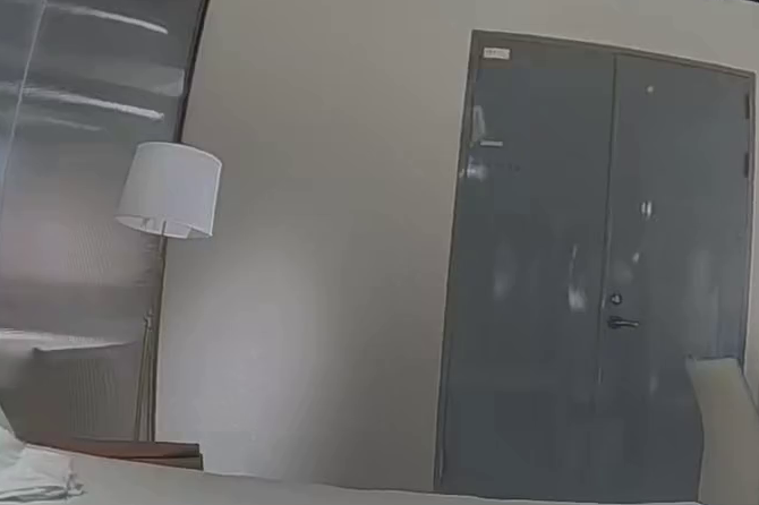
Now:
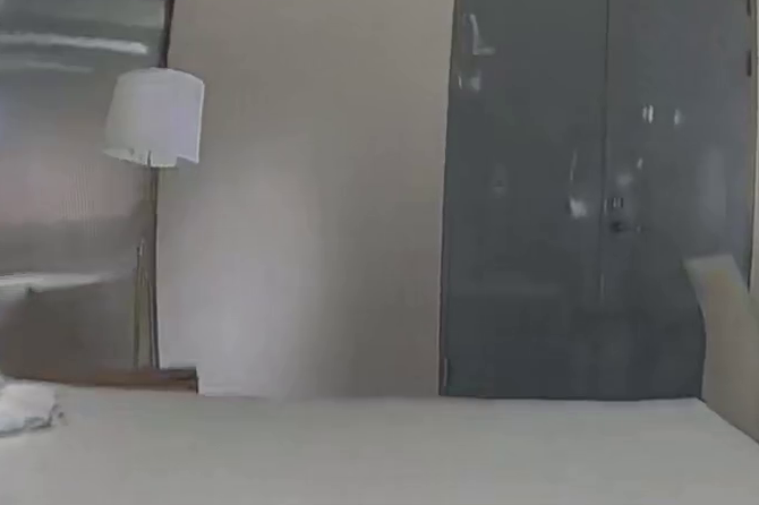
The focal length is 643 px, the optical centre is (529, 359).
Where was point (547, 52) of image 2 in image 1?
[553, 149]
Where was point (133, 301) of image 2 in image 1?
[137, 370]
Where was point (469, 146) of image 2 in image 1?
[474, 238]
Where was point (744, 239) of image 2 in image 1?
[738, 337]
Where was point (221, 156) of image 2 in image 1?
[232, 234]
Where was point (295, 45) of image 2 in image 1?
[308, 128]
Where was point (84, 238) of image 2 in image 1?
[91, 302]
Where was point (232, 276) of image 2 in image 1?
[234, 352]
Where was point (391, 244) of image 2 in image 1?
[393, 330]
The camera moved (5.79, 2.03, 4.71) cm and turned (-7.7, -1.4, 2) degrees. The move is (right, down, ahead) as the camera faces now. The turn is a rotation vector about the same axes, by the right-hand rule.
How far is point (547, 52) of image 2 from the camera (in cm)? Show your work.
Same point in image 1: (553, 149)
Lens distortion: too large to triangulate
Estimated depth ~ 266.2 cm
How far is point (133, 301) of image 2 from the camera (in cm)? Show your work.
Same point in image 1: (137, 370)
Lens distortion: too large to triangulate
Estimated depth ~ 244.8 cm
